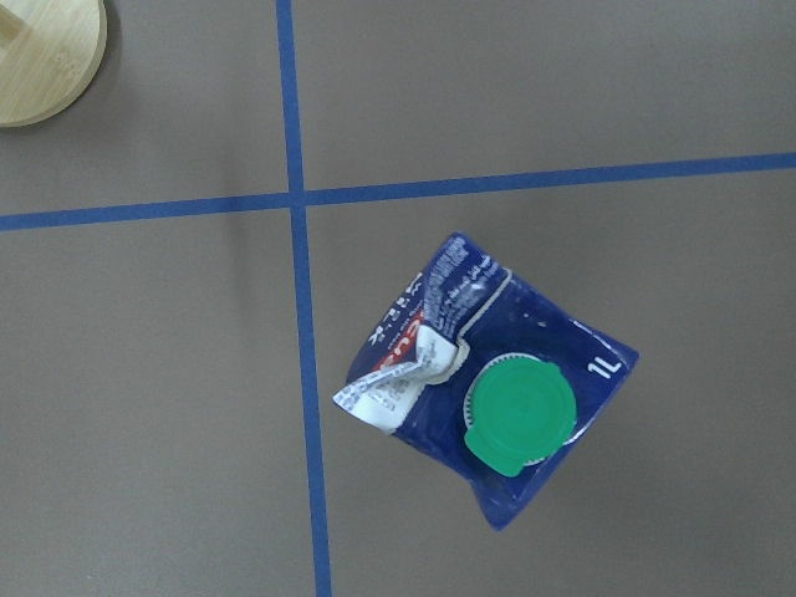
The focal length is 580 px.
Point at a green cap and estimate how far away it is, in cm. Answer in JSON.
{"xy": [524, 411], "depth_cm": 17.1}
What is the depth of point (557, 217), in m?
0.371
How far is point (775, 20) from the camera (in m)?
0.371
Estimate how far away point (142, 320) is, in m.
0.375
